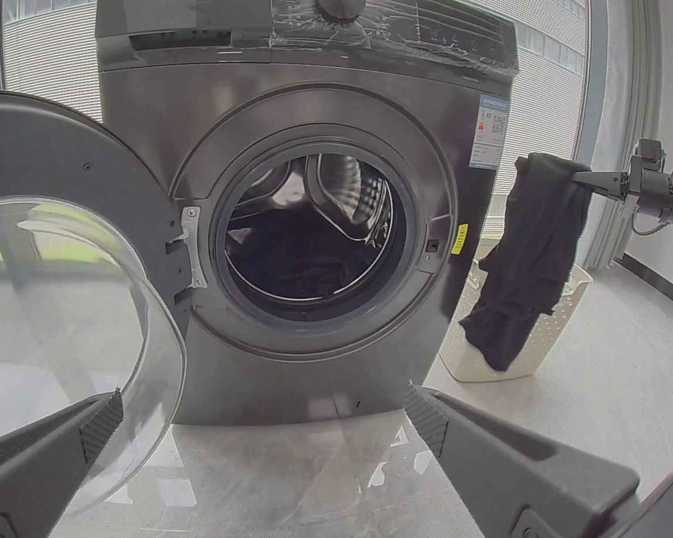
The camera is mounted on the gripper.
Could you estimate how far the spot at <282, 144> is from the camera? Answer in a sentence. The spot at <282, 144> sits 35.9 centimeters from the camera.
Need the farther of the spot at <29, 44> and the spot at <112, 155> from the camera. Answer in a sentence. For the spot at <29, 44> versus the spot at <112, 155>, the deeper object is the spot at <29, 44>.
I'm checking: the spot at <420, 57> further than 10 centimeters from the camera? yes
